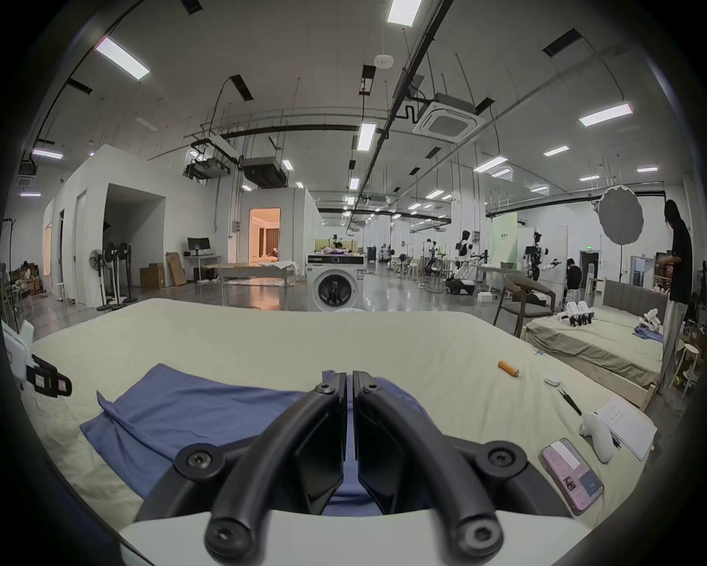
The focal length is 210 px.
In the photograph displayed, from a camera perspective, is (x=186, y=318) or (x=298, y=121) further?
(x=298, y=121)

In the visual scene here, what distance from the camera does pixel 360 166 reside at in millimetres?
8480

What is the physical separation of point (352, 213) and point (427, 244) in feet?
10.67

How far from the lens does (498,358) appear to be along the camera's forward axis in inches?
21.48

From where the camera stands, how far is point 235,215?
19.991 feet

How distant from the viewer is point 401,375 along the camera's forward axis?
497mm

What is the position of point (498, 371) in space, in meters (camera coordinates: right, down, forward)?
(0.412, 0.253, 0.471)

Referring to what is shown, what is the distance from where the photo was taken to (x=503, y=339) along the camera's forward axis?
2.261 ft

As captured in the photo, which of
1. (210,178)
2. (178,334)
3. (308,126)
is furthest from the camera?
(210,178)

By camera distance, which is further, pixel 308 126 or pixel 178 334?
pixel 308 126

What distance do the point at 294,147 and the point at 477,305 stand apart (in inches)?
331.44

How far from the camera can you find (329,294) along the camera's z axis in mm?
2315

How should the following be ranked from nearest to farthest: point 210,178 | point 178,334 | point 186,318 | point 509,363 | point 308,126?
point 509,363, point 178,334, point 186,318, point 308,126, point 210,178

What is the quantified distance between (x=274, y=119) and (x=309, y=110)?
127.7 cm

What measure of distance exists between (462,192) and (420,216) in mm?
2093

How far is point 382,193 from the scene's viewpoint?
29.230ft

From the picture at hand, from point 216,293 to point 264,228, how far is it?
12.682ft

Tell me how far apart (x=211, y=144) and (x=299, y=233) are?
158.08 inches

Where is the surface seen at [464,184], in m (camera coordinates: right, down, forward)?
(3.940, -3.516, 6.233)

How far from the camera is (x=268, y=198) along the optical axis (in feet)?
21.27

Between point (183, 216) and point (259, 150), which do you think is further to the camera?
point (259, 150)

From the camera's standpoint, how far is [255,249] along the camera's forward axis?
23.129 ft

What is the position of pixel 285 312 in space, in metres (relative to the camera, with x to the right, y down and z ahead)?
(-0.342, 0.147, 1.011)
